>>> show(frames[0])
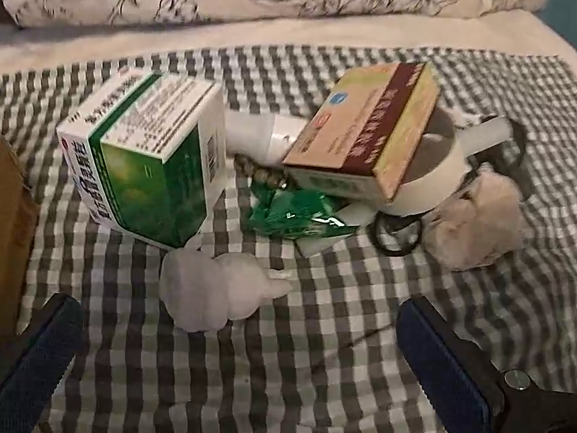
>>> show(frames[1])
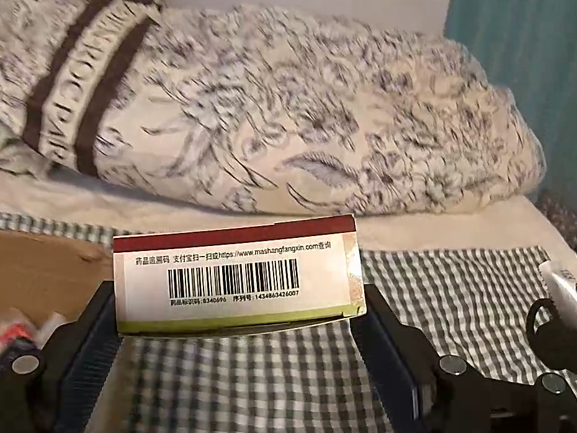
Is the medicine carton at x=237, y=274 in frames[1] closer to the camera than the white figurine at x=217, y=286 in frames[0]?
Yes.
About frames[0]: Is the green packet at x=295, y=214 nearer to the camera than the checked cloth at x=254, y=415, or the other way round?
checked cloth
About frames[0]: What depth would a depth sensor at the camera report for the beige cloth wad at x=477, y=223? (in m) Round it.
0.24
